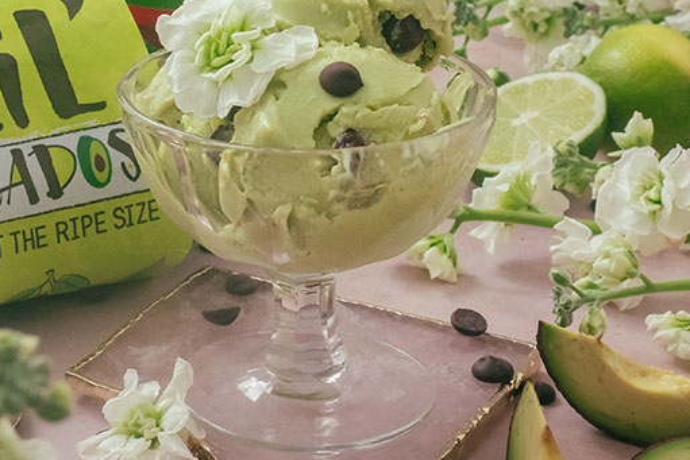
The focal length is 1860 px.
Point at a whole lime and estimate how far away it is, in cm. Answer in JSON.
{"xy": [658, 84], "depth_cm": 61.8}
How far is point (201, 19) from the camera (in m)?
0.470
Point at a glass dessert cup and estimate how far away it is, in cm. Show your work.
Position in the image: (307, 258)
Edge pixels: (285, 449), (439, 61)
Size in pixels = sqrt((439 - 285)^2 + (449 - 61)^2) = 417 px
Physical size: about 10.6 cm
Depth = focal length * physical size / size in pixels = 1860 * 10.6 / 417 = 47.3 cm
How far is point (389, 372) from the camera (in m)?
0.509
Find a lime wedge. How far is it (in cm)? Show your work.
Position in the image: (544, 116)
Edge pixels: (481, 155), (604, 93)
Size in pixels = sqrt((604 - 481)^2 + (155 - 93)^2) = 138 px
Physical size: about 4.6 cm
Depth = focal length * physical size / size in pixels = 1860 * 4.6 / 138 = 62.0 cm
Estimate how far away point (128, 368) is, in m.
0.508
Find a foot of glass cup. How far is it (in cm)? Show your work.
Position in the image: (307, 379)
Edge pixels: (196, 374), (434, 387)
Size in pixels = sqrt((434 - 196)^2 + (387 - 374)^2) = 238 px
Physical size: about 6.4 cm
Depth = focal length * physical size / size in pixels = 1860 * 6.4 / 238 = 50.0 cm
